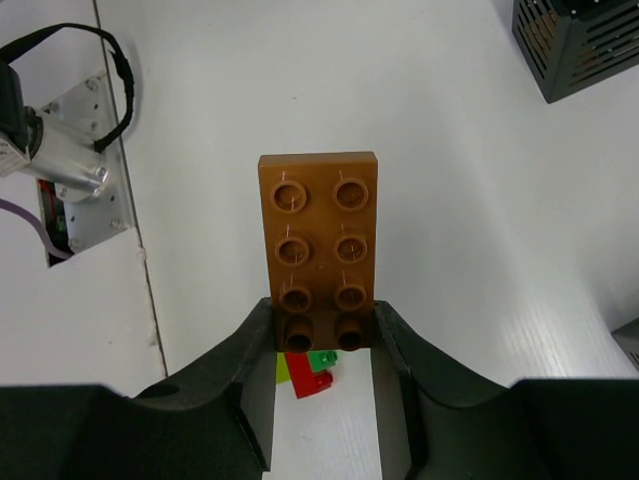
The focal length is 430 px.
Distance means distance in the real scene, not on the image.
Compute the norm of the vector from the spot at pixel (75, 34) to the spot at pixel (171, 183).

267 millimeters

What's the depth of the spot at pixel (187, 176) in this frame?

448 millimeters

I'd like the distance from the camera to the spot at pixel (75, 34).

546 millimeters

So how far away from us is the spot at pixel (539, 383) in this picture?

36 millimeters

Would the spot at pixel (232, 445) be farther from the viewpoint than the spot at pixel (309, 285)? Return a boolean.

false

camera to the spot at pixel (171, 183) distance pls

454 millimeters

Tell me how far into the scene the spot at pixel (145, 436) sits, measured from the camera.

47 millimeters

